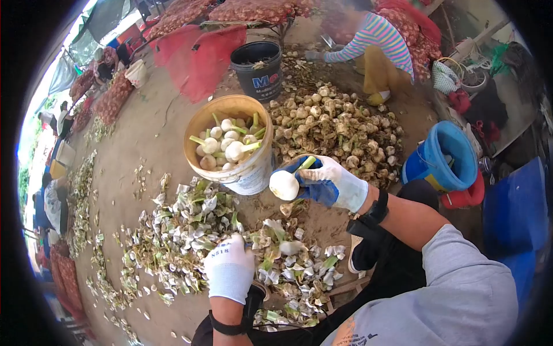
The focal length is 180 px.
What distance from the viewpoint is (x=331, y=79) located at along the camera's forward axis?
1.155m

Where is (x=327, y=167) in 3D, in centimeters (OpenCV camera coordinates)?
(6.9, -1.9, 32.2)

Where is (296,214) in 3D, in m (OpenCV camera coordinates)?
(0.031, 0.172, 0.812)

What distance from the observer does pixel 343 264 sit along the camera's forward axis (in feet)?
2.443

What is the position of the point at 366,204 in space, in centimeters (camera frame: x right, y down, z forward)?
(14.7, 5.2, 31.4)

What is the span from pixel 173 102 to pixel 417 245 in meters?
1.689

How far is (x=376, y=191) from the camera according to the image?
0.317 metres

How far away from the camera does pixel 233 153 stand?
1.741 ft

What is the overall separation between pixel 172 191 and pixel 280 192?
92.2 centimetres

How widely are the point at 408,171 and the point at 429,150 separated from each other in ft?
0.765

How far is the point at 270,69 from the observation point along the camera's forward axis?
2.689ft

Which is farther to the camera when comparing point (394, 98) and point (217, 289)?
point (394, 98)

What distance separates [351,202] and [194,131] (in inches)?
23.28

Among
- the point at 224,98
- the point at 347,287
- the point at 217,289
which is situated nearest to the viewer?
the point at 217,289

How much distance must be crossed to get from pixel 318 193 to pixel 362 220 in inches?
4.24

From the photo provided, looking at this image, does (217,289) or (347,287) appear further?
(347,287)

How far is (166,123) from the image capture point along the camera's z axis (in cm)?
108.6

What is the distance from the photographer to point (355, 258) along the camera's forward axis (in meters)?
0.626

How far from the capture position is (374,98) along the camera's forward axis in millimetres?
1046

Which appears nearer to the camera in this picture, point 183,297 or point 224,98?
point 224,98

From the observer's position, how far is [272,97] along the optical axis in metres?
1.054

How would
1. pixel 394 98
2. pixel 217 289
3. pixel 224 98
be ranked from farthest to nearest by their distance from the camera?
pixel 394 98 > pixel 224 98 > pixel 217 289

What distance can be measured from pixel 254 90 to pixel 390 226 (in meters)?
0.976
